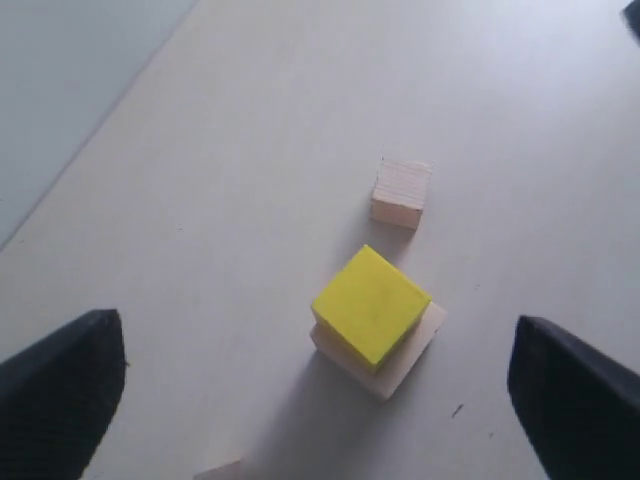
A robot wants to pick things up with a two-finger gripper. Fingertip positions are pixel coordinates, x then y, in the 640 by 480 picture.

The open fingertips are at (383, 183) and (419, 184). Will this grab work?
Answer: No

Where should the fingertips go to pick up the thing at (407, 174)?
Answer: [[365, 189], [434, 204]]

